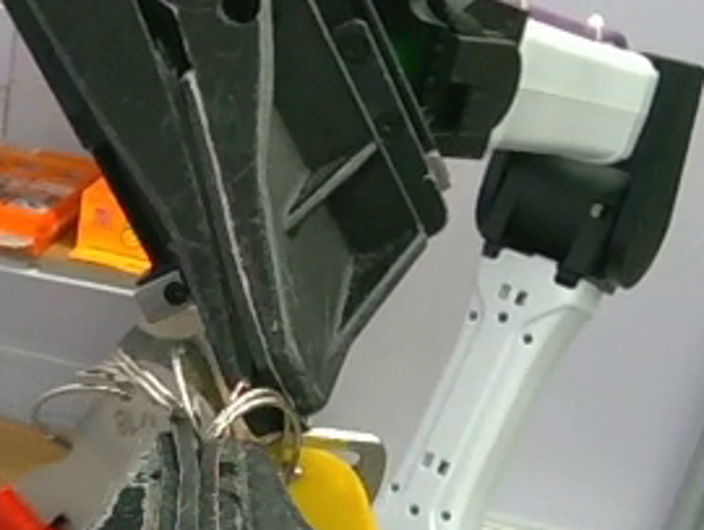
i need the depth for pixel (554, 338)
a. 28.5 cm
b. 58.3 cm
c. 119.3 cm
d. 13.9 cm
b.

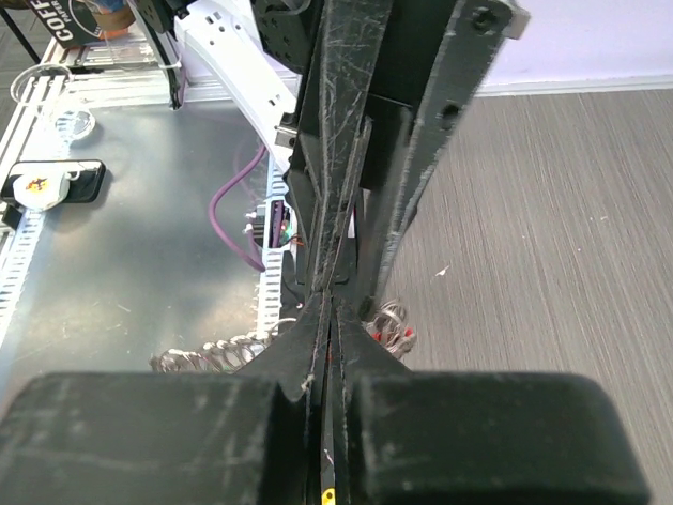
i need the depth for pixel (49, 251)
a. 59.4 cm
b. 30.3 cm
a.

